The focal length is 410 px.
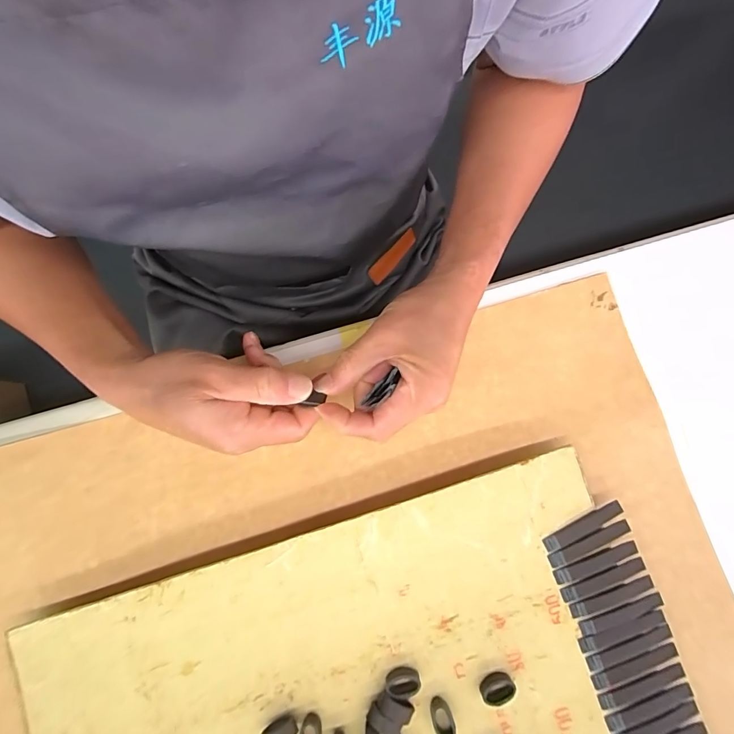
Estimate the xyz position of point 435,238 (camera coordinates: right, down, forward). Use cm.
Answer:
(8.4, -15.8, 49.9)

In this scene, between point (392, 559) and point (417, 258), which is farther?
point (417, 258)

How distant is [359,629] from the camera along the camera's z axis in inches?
10.54

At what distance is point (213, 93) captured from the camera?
0.179m

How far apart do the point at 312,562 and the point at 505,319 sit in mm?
230

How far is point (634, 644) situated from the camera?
268 millimetres

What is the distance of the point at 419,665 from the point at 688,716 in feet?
0.571

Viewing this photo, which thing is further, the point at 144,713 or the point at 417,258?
the point at 417,258

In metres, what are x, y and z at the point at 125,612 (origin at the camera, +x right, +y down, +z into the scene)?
(-0.160, 0.163, 0.269)

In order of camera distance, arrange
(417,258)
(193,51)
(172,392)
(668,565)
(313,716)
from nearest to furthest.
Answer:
(193,51)
(172,392)
(313,716)
(668,565)
(417,258)

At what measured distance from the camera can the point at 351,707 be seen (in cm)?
26.2

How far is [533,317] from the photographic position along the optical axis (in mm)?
323

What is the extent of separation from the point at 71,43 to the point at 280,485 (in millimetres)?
261

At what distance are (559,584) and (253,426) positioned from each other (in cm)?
22.8

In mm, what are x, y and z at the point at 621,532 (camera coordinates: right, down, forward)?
(174, 113, 278)

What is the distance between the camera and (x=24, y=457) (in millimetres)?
298

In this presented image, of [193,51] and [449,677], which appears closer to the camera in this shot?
[193,51]

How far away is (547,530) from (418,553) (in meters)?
0.089

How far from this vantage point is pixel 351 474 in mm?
302

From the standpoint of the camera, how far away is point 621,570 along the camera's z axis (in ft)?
0.905

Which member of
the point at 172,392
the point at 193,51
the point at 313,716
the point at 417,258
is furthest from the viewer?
the point at 417,258

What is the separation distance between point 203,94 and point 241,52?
0.94 inches

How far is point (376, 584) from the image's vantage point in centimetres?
27.1
